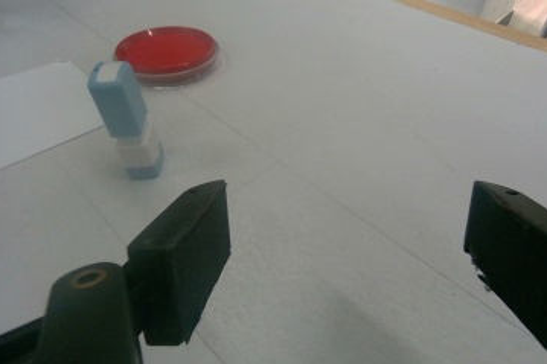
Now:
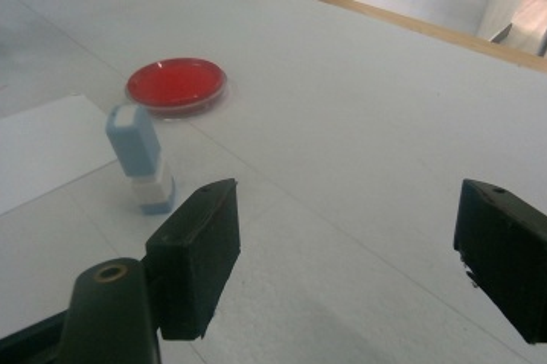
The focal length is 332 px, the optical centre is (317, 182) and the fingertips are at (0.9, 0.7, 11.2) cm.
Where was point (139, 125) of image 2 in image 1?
[123, 82]
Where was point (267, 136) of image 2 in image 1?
[259, 105]
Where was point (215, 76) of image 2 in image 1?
[207, 45]
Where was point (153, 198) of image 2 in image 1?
[139, 162]
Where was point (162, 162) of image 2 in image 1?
[149, 124]
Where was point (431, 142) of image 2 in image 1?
[428, 116]
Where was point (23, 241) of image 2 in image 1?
[6, 203]
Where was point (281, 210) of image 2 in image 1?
[271, 177]
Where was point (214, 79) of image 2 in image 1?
[205, 48]
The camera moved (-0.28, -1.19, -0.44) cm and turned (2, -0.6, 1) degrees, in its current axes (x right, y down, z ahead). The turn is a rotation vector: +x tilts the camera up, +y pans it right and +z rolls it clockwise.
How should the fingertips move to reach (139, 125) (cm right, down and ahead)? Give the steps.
Match in image 1: (123, 82)
Lens distortion: small
Corrected for the turn = (123, 82) rotated by (-2, 0.6, -1) degrees = (128, 98)
Disparity in y = 98 − 125 = -27 px
Pixels from centre = 98 − 182 = -84 px
Depth = (focal length × move down − pixels from centre × move ahead) / disparity = (332 × (-1.19) − (-84) × (-0.44)) / (-27) = (-395.08 − 36.96) / (-27) = -432.04 / (-27) = 16.0 cm
Right of the camera = (x − centre x) × depth / focal length = (139 − 317) × 16.0 / 332 = -8.6 cm
Down from the camera = (y − centre y) × depth / focal length = (125 − 182) × 16.0 / 332 = -2.7 cm
Offset = (right, down, depth) − fingertips = (-8.6, -2.7, 16.0) − (0.9, 0.7, 11.2) = (-9.5, -3.4, 4.8) cm
Between the fingers? no
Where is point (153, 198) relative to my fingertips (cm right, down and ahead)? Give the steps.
Match in image 1: (139, 162)
Lens distortion: small
Corrected for the turn = (139, 162) rotated by (-2, 0.6, -1) degrees = (143, 177)
Disparity in y = 177 − 198 = -21 px
Pixels from centre = 177 − 182 = -5 px
Depth = (focal length × move down − pixels from centre × move ahead) / disparity = (332 × (-1.19) − (-5) × (-0.44)) / (-21) = (-395.08 − 2.2) / (-21) = -397.28 / (-21) = 18.9 cm
Right of the camera = (x − centre x) × depth / focal length = (153 − 317) × 18.9 / 332 = -9.3 cm
Down from the camera = (y − centre y) × depth / focal length = (198 − 182) × 18.9 / 332 = 0.9 cm
Offset = (right, down, depth) − fingertips = (-9.3, 0.9, 18.9) − (0.9, 0.7, 11.2) = (-10.2, 0.2, 7.7) cm
Between the fingers? no
